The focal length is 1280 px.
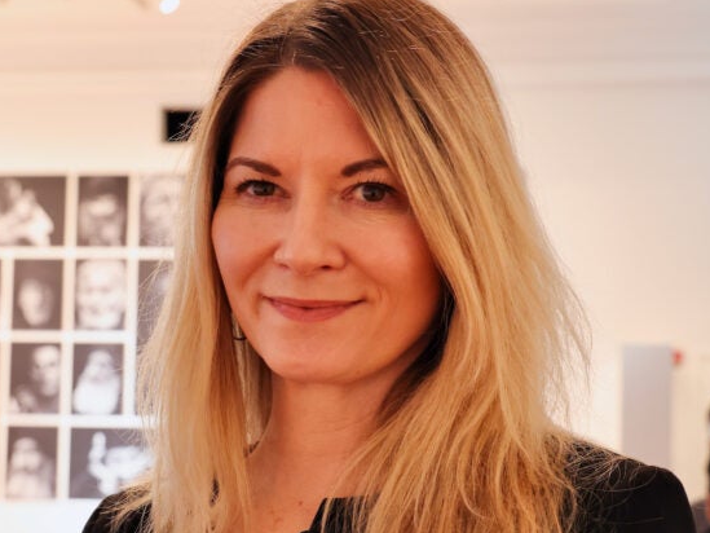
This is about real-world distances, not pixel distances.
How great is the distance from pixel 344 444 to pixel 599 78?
760 centimetres

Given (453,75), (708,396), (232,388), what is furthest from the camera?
(708,396)

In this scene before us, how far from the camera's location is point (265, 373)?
211 cm

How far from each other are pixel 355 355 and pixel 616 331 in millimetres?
7397

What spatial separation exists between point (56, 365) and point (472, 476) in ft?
26.1

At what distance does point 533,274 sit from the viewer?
1.78 meters

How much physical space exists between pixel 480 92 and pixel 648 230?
24.6 ft

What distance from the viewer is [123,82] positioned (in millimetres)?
9356

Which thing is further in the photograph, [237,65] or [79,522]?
[79,522]

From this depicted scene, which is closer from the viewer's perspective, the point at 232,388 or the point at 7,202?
the point at 232,388

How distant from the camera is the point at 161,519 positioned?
198cm

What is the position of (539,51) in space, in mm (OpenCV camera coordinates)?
(1285, -1500, 9149)

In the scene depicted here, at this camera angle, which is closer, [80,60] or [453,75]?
[453,75]

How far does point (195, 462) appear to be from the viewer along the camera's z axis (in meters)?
1.99

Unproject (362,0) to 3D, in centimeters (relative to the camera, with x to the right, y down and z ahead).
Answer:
(1, -37, 183)

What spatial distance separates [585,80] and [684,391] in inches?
88.9

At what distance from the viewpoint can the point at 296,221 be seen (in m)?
1.77

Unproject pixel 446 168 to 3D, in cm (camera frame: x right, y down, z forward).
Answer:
(12, -13, 171)

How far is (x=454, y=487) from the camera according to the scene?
1.68 metres

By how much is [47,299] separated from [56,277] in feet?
0.58

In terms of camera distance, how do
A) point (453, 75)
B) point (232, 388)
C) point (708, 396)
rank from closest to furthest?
point (453, 75) → point (232, 388) → point (708, 396)

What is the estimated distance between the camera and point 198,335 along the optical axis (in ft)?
6.66

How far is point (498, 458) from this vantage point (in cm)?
166
